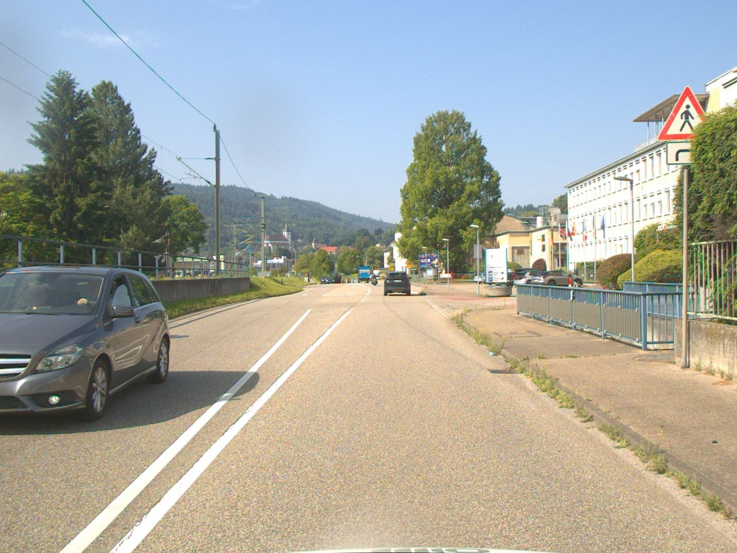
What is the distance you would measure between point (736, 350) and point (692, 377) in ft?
3.78

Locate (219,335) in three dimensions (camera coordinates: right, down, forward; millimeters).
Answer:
(-3783, 1425, 18986)

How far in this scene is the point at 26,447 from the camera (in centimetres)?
691

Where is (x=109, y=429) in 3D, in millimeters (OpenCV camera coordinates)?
(-2595, 1460, 7545)

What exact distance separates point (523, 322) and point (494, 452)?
15.8 metres

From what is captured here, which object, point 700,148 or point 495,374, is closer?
point 700,148

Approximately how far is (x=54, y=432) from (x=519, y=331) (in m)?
13.2

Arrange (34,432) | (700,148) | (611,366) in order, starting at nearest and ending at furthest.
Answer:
(34,432), (700,148), (611,366)

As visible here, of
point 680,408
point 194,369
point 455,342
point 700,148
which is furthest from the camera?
point 455,342

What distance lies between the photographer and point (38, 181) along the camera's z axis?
212 feet

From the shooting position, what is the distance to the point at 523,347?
14.9m

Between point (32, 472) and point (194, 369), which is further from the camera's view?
point (194, 369)

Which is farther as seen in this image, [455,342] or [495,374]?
[455,342]

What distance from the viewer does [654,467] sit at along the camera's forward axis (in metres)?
6.06

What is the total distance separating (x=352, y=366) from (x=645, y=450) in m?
7.01

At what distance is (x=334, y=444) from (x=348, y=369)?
556 cm

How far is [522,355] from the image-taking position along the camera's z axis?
13027 mm

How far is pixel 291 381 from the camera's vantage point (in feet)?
35.8

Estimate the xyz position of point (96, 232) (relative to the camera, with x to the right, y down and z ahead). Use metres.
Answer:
(-23.64, -3.66, 65.53)

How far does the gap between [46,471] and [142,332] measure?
338 centimetres

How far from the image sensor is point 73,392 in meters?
8.01

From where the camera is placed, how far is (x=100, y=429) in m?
7.61

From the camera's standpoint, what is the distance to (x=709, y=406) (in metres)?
8.03
